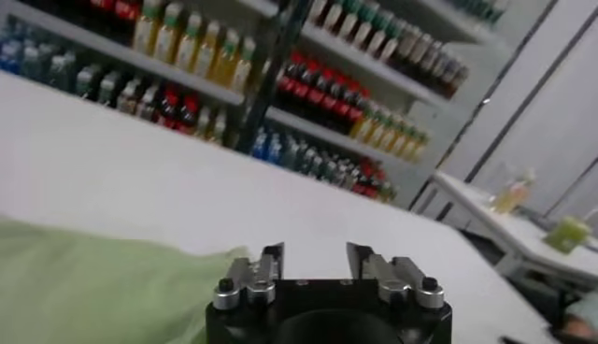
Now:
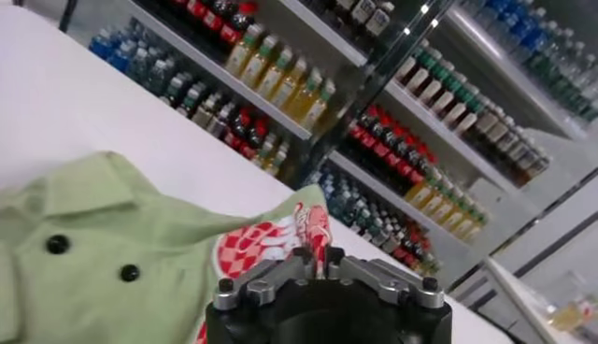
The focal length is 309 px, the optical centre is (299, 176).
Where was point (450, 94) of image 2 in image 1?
[368, 25]
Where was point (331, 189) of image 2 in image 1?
[278, 146]
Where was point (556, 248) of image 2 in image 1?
[493, 147]
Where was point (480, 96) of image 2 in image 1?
[395, 20]
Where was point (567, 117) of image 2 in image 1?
[476, 23]
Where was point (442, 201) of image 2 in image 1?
[384, 130]
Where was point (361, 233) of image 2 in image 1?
[318, 179]
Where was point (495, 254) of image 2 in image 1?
[441, 165]
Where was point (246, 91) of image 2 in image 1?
[164, 69]
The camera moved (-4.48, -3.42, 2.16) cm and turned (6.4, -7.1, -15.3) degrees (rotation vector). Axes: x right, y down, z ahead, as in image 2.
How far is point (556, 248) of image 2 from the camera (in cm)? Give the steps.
In image 1: (493, 147)
Lens distortion: small
Without the rotation = (493, 147) rotated by (-6.4, 7.1, 15.3) degrees = (548, 243)
Disparity in x = 548 - 556 = -8 px, too small to triangulate
Estimated depth: about 223.1 cm
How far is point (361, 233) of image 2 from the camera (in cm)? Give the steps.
In image 1: (318, 179)
Lens distortion: small
Without the rotation = (318, 179) rotated by (-6.4, 7.1, 15.3) degrees = (351, 224)
Disparity in x = 351 - 361 = -10 px
Pixels from centre = 351 - 299 = 52 px
Depth = (focal length * move right - pixels from centre * move ahead) / disparity = (309 * (-4.48) - 52 * 2.16) / (-10) = (-1384.32 - 112.32) / (-10) = -1496.64 / (-10) = 149.7 cm
